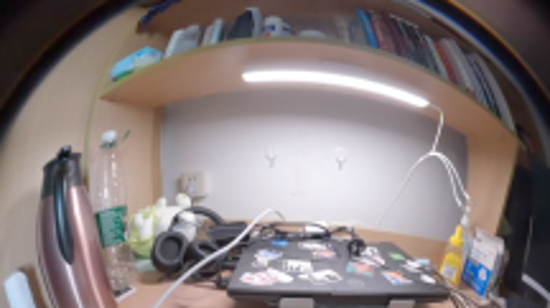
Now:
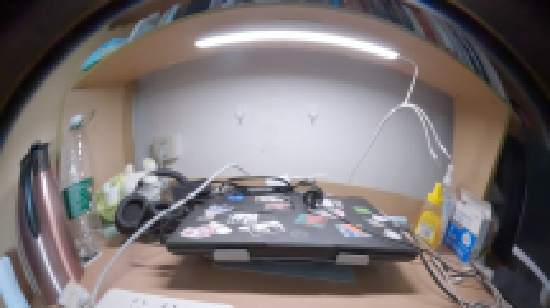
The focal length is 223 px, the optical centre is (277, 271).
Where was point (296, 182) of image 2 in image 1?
[333, 228]
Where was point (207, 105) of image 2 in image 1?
[238, 143]
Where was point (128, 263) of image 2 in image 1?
[173, 304]
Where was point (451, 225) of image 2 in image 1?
[469, 262]
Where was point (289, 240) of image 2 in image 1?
[349, 289]
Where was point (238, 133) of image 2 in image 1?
[269, 175]
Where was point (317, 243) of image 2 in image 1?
[373, 291]
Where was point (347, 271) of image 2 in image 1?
out of view
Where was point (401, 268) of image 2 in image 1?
out of view
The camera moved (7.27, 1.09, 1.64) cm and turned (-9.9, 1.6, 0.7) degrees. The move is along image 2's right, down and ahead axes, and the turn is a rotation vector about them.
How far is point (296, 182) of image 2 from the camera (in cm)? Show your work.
Same point in image 1: (333, 228)
Lens distortion: too large to triangulate
Estimated depth ≈ 47.0 cm
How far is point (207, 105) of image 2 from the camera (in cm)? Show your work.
Same point in image 1: (238, 143)
Lens distortion: too large to triangulate
Estimated depth ≈ 52.2 cm
